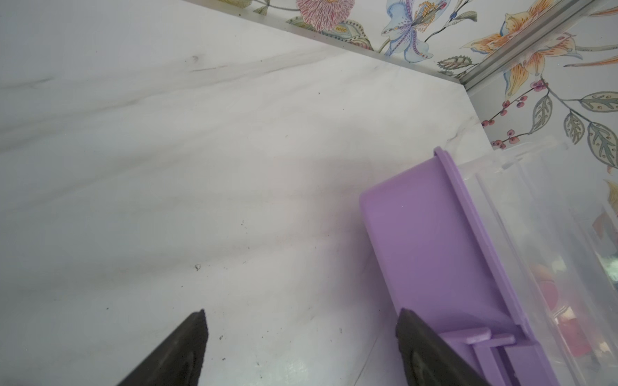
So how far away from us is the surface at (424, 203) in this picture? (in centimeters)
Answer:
It's 16.3 centimeters away.
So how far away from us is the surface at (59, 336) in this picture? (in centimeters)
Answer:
It's 13.8 centimeters away.
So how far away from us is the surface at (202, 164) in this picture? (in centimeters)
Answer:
It's 21.4 centimeters away.
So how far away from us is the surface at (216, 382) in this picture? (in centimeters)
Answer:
It's 16.7 centimeters away.
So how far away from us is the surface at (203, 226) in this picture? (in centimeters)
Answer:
It's 19.6 centimeters away.
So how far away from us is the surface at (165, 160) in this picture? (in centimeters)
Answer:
It's 20.0 centimeters away.
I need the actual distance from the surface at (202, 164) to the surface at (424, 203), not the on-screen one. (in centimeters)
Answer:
Estimated: 18.7 centimeters.
